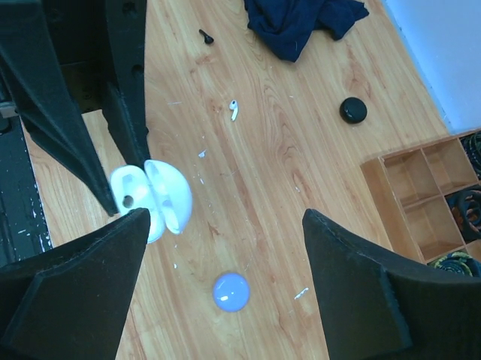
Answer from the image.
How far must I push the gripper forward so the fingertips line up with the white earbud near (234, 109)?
31.2 centimetres
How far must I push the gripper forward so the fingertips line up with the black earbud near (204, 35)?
42.3 centimetres
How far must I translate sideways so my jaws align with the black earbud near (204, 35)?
5.1 centimetres to the left
